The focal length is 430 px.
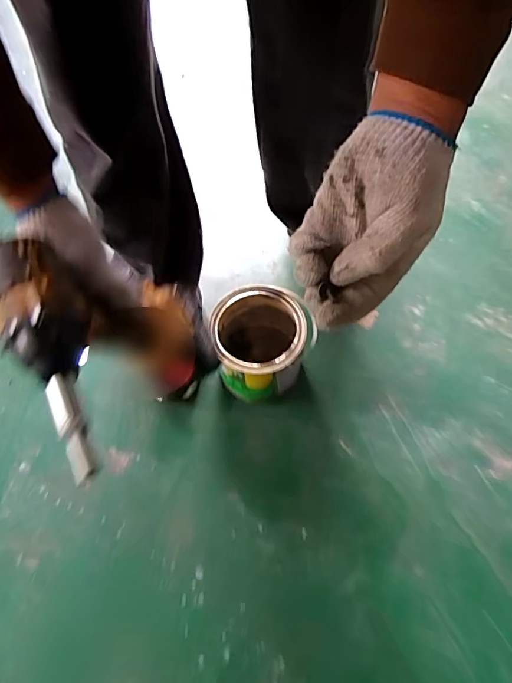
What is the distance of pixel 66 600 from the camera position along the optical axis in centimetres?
68.3

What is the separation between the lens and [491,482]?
2.509 feet

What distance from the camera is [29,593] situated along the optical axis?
685 millimetres

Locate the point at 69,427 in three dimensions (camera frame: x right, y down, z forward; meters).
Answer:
(-0.139, 0.065, 0.322)

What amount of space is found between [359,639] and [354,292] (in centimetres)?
58.1

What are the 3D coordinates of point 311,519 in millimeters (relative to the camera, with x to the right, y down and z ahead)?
(93, 296, 718)

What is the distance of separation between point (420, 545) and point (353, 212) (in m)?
0.610

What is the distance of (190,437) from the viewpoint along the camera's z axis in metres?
0.803

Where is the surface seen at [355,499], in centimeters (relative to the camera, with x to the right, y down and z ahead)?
(16.9, 27.0, 73.5)

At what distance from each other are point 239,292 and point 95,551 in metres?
0.498

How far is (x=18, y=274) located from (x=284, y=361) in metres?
0.430

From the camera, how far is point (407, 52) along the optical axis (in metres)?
0.313

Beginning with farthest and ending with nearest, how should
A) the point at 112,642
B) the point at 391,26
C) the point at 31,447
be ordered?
the point at 31,447, the point at 112,642, the point at 391,26

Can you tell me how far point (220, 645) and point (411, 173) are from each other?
0.700m

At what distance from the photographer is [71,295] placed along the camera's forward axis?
36.6 cm

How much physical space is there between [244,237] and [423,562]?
0.669 metres

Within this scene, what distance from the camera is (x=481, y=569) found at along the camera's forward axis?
27.59 inches

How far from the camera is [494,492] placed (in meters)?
0.757

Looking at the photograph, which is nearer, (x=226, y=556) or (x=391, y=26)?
(x=391, y=26)

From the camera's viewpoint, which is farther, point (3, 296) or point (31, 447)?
point (31, 447)

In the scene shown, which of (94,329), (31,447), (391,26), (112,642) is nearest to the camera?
(391,26)

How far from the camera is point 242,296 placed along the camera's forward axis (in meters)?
0.748

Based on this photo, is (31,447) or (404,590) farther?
(31,447)
